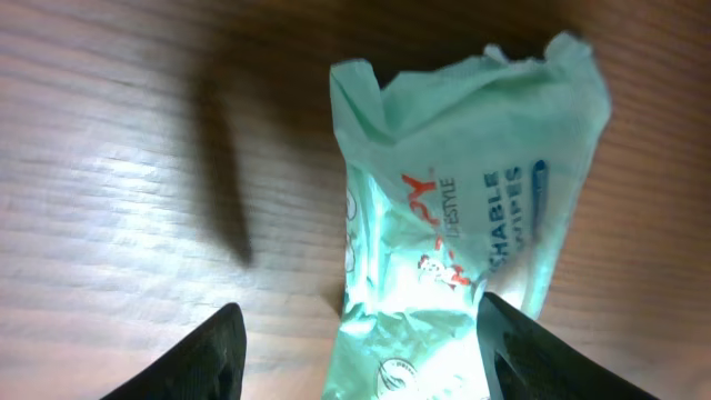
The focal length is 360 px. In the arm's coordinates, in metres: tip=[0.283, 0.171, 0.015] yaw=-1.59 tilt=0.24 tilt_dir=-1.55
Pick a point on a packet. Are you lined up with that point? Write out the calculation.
Packet: pixel (468, 142)
Spot straight below the gripper: (338, 290)
Gap right in the picture: about 0.033 m
Gap up in the picture: about 0.046 m
Picture right, in the arm's axes = (cos(yaw), sin(yaw)) = (cos(-1.59), sin(-1.59)) = (-0.019, -1.000)
Picture up, in the arm's axes = (-sin(yaw), cos(yaw)) = (1.000, -0.019)
Move = gap right * picture right + gap up * picture up = 0.033 * (-0.019, -1.000) + 0.046 * (1.000, -0.019) = (0.045, -0.034) m
Target = tip + move = (0.283, 0.171) + (0.045, -0.034) = (0.328, 0.137) m
Distance to move = sqrt(0.045^2 + (-0.034)^2) = 0.056 m
Lined up (within 0.02 m)? 0.056 >= 0.02, so no
